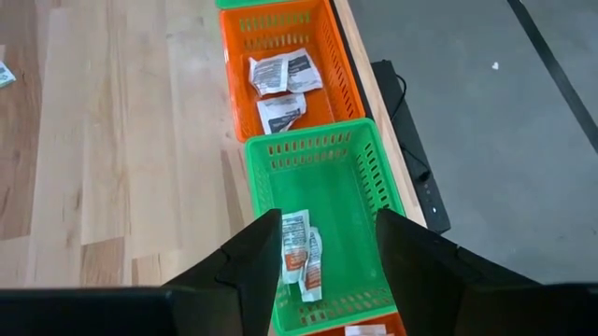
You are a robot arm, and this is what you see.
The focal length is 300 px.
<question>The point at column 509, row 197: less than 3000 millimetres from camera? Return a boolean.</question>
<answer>True</answer>
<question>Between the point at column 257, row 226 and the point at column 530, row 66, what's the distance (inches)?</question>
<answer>72 inches</answer>
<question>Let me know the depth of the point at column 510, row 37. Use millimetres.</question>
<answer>1505 millimetres</answer>
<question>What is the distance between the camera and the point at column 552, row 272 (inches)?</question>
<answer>44 inches</answer>
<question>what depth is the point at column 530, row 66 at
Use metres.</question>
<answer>1.45 metres</answer>
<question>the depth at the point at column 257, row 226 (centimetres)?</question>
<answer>9 centimetres</answer>
